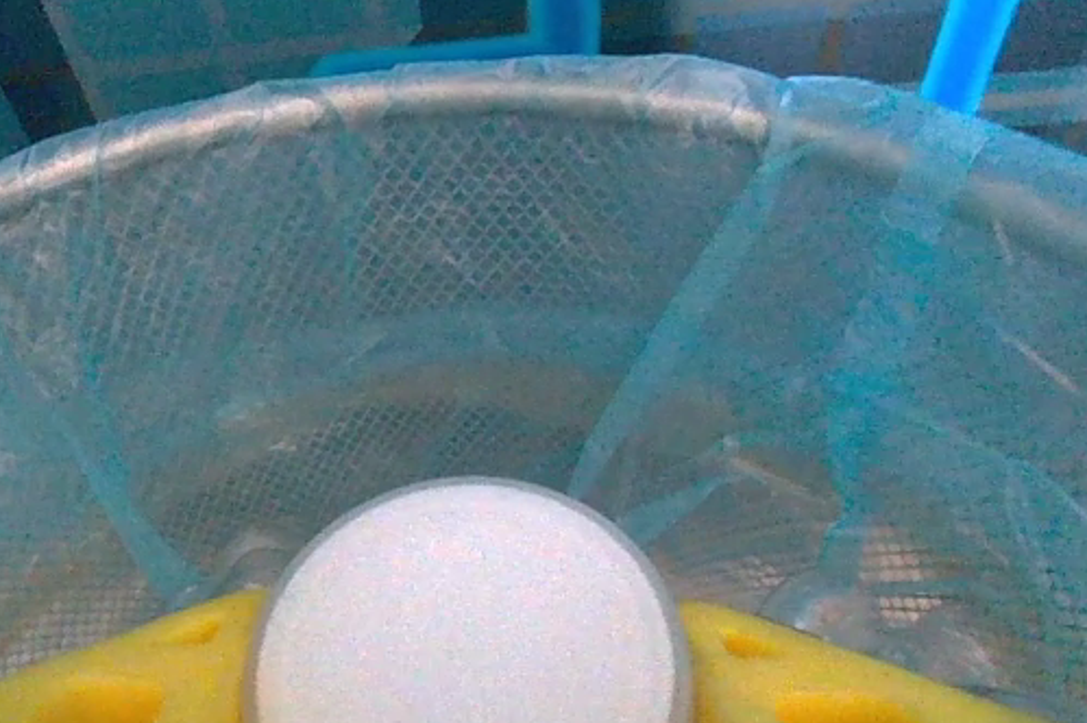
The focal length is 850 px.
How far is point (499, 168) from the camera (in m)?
0.165
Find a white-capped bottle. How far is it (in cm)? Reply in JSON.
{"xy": [462, 654], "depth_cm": 7.0}
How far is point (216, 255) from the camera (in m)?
0.170
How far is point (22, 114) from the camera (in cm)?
21.8
